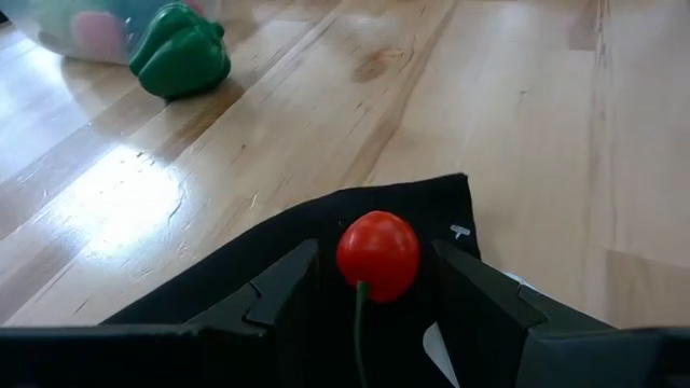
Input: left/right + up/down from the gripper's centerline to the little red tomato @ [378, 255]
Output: left 0 centimetres, then up 1 centimetre
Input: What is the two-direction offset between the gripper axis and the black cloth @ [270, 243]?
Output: left 4 centimetres, then up 0 centimetres
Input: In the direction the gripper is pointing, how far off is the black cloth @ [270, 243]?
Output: 1 centimetre
